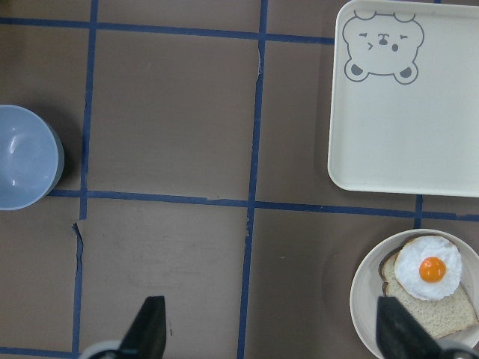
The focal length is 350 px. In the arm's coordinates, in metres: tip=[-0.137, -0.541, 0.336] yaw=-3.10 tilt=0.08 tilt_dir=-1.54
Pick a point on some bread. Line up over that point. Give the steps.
Bread: pixel (451, 314)
Spot straight below the gripper: (250, 215)
Offset right in the image ≈ 0.279 m
Offset up in the image ≈ -0.139 m
Image right, in the arm's axes = (cos(yaw), sin(yaw)) = (cos(-3.10), sin(-3.10)) = (-0.999, -0.042)
Image up, in the arm's axes = (-sin(yaw), cos(yaw)) = (0.042, -0.999)
Move = offset right · image right + offset up · image up = 0.279 · (-0.999, -0.042) + (-0.139) · (0.042, -0.999) = (-0.285, 0.127) m
Goal = tip + move = (-0.137, -0.541) + (-0.285, 0.127) = (-0.422, -0.414) m
Length of the move = √((-0.285)² + 0.127²) = 0.312 m
Lined up already (within 0.02 m)? 0.312 ≥ 0.02, so no
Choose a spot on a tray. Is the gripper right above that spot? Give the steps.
Tray: pixel (405, 127)
Spot straight below the gripper: (250, 215)
Offset right in the image ≈ 0.223 m
Offset up in the image ≈ 0.125 m
Image right, in the arm's axes = (cos(yaw), sin(yaw)) = (cos(-3.10), sin(-3.10)) = (-0.999, -0.042)
Image up, in the arm's axes = (-sin(yaw), cos(yaw)) = (0.042, -0.999)
Move = offset right · image right + offset up · image up = 0.223 · (-0.999, -0.042) + 0.125 · (0.042, -0.999) = (-0.218, -0.134) m
Goal = tip + move = (-0.137, -0.541) + (-0.218, -0.134) = (-0.355, -0.675) m
Length of the move = √((-0.218)² + (-0.134)²) = 0.256 m
Lined up (within 0.02 m)? 0.256 ≥ 0.02, so no
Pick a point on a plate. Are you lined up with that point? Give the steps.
Plate: pixel (367, 287)
Spot straight below the gripper: (250, 215)
Offset right in the image ≈ 0.167 m
Offset up in the image ≈ -0.105 m
Image right, in the arm's axes = (cos(yaw), sin(yaw)) = (cos(-3.10), sin(-3.10)) = (-0.999, -0.042)
Image up, in the arm's axes = (-sin(yaw), cos(yaw)) = (0.042, -0.999)
Move = offset right · image right + offset up · image up = 0.167 · (-0.999, -0.042) + (-0.105) · (0.042, -0.999) = (-0.171, 0.098) m
Goal = tip + move = (-0.137, -0.541) + (-0.171, 0.098) = (-0.308, -0.443) m
Length of the move = √((-0.171)² + 0.098²) = 0.197 m
Lined up (within 0.02 m)? 0.197 ≥ 0.02, so no
